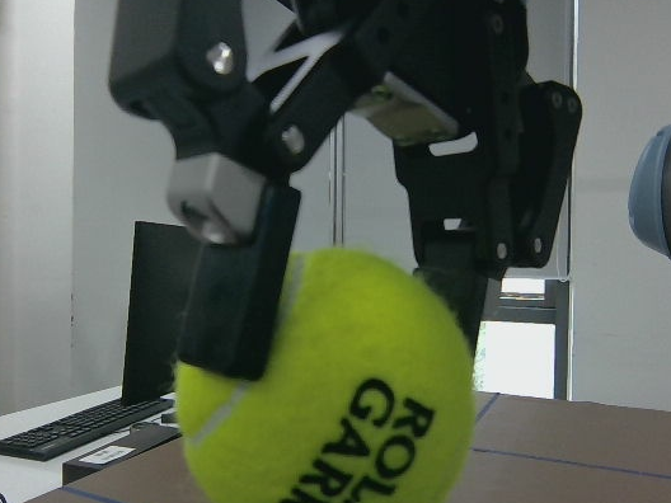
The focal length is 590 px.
1. From where this photo was taken, how far away is the point at (141, 225)? Reply in plain English.
The point at (141, 225) sits 99.7 cm from the camera.
2. From where this photo was taken, how far away is the point at (26, 356)? Reply in plain English.
The point at (26, 356) sits 229.2 cm from the camera.
3. From where this photo was taken, how far away is the point at (254, 414)? Reply in plain English.
The point at (254, 414) sits 11.1 cm from the camera.
